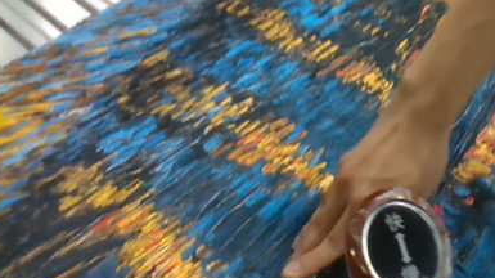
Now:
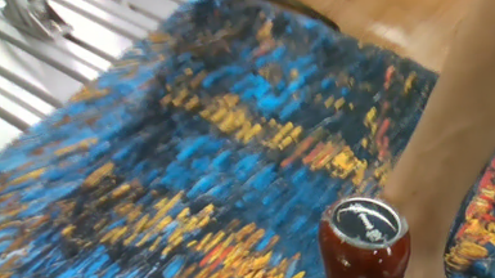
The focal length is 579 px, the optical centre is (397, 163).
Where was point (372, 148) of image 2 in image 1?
[399, 73]
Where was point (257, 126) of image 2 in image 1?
[299, 40]
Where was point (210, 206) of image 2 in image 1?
[250, 99]
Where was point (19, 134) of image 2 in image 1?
[88, 16]
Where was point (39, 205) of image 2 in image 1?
[100, 76]
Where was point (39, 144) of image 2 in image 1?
[104, 26]
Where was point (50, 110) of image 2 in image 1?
[117, 0]
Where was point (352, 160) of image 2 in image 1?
[381, 80]
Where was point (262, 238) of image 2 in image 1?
[293, 131]
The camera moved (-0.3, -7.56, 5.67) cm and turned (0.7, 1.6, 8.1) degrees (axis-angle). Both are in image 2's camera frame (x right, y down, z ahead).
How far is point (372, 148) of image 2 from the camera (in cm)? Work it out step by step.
Match in image 1: (399, 73)
Lens distortion: small
With the camera's turn undone = (399, 73) rotated by (-0.7, -1.6, -8.1) degrees = (371, 82)
Shift in y = 82 - 148 = -66 px
Pixels from centre = 82 - 163 = -81 px
Depth = (focal length · move down - pixels from centre · move ahead) / shift = (579 · (-7.56) - (-81) · 5.67) / (-66) = (-4377.24 - (-459.27)) / (-66) = -3917.97 / (-66) = 59.4 cm
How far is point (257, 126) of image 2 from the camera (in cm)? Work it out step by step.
Match in image 1: (299, 40)
Lens distortion: small
With the camera's turn undone = (299, 40) rotated by (-0.7, -1.6, -8.1) degrees = (267, 63)
Shift in y = 63 - 126 = -63 px
Pixels from centre = 63 - 163 = -100 px
Depth = (focal length · move down - pixels from centre · move ahead) / shift = (579 · (-7.56) - (-100) · 5.67) / (-63) = (-4377.24 - (-567)) / (-63) = -3810.24 / (-63) = 60.5 cm
